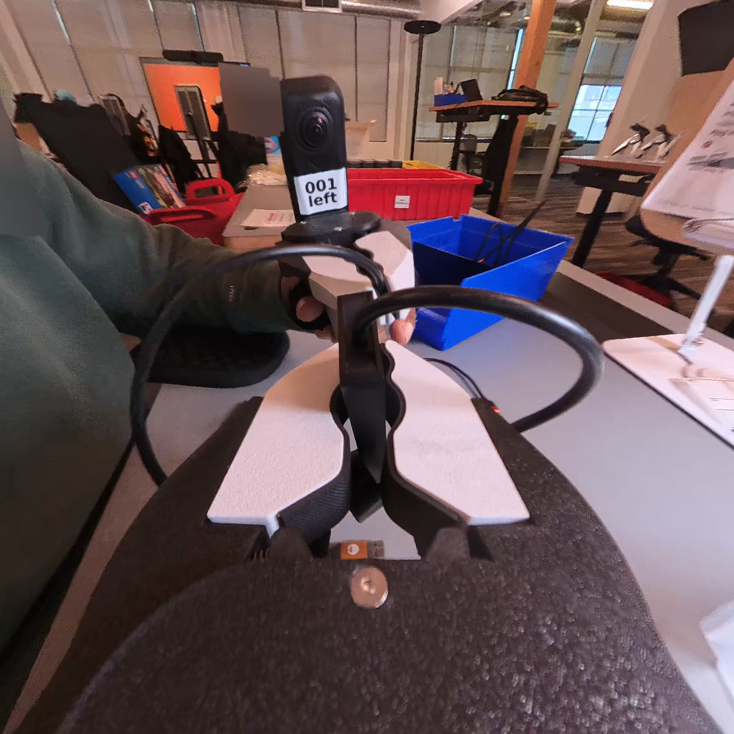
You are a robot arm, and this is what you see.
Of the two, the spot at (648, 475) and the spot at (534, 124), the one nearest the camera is the spot at (648, 475).
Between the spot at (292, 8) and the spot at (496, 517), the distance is 736 cm.
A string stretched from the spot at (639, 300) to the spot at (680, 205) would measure 28 cm.
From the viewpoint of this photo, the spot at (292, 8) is 482 cm away.
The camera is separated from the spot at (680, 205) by 32 cm.
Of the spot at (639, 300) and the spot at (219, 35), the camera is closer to the spot at (639, 300).
